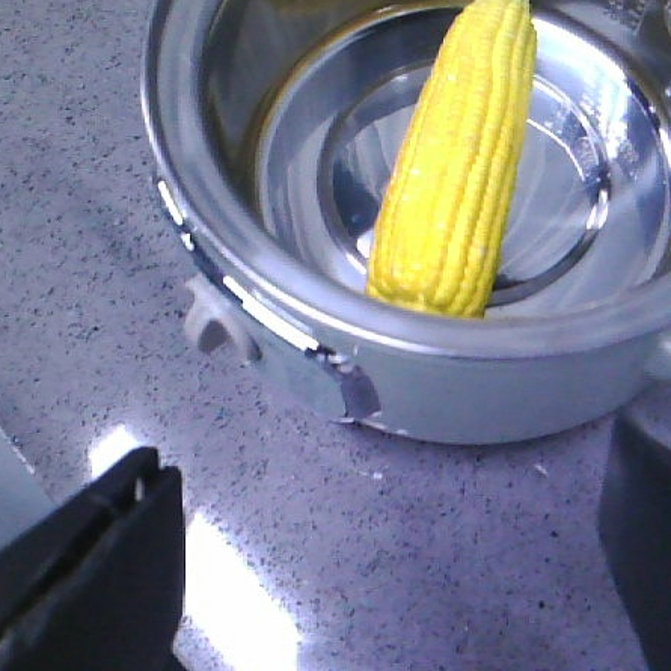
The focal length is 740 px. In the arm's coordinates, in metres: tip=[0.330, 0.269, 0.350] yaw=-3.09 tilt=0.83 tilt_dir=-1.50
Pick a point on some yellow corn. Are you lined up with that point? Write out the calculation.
Yellow corn: at (462, 151)
Spot straight below the gripper: (405, 607)
Offset right in the image ≈ 0.028 m
Offset up in the image ≈ 0.159 m
Image right, in the arm's axes = (cos(yaw), sin(yaw)) = (cos(-3.09), sin(-3.09)) = (-0.999, -0.052)
Image up, in the arm's axes = (-sin(yaw), cos(yaw)) = (0.052, -0.999)
Move = offset right × image right + offset up × image up = 0.028 × (-0.999, -0.052) + 0.159 × (0.052, -0.999) = (-0.020, -0.160) m
Goal = tip + move = (0.330, 0.269) + (-0.020, -0.160) = (0.310, 0.109) m
Length of the move = √((-0.020)² + (-0.160)²) = 0.161 m
Lined up (within 0.02 m)? 0.161 ≥ 0.02, so no
